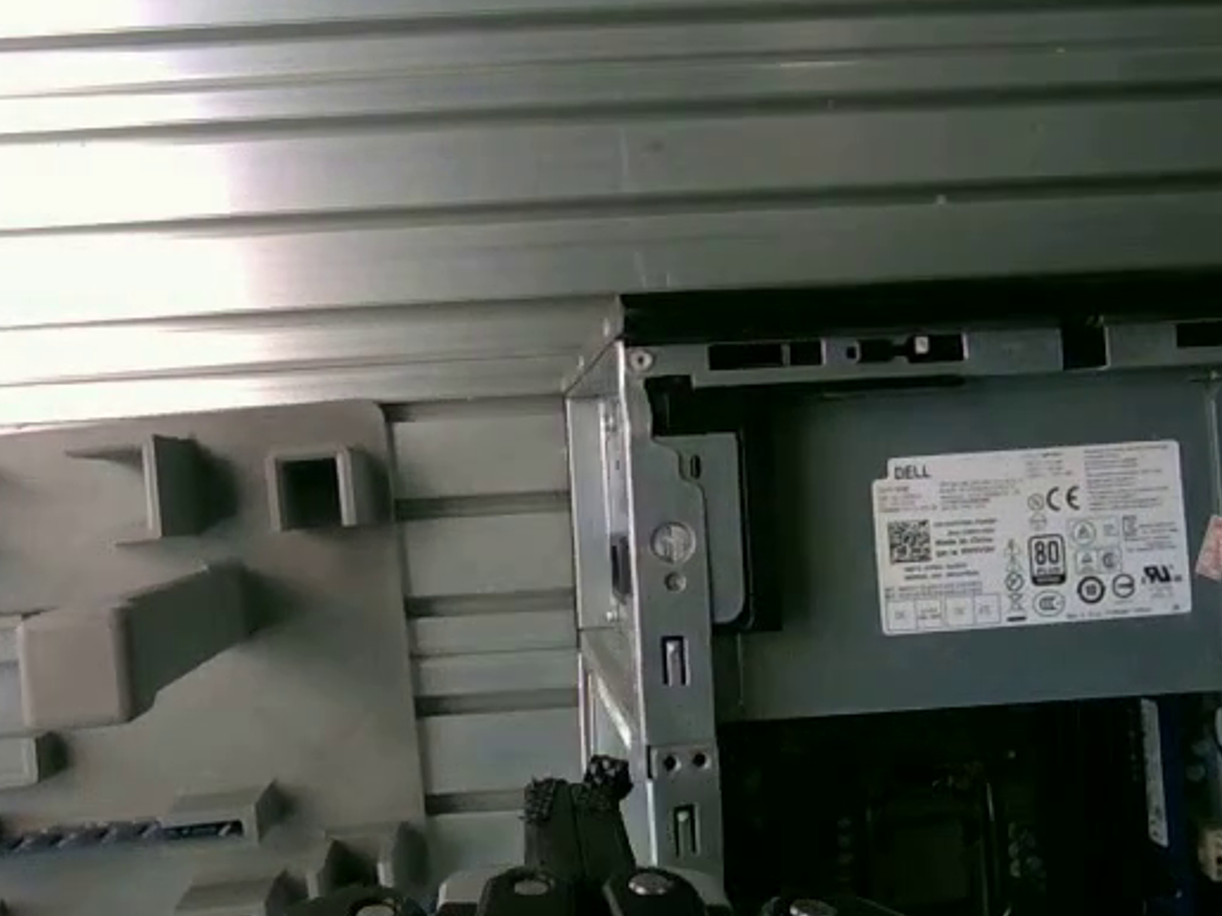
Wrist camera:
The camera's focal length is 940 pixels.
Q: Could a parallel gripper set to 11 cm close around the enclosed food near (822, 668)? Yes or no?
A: I don't see any enclosed food in this image.
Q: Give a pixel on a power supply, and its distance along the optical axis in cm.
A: (990, 561), 22.7 cm
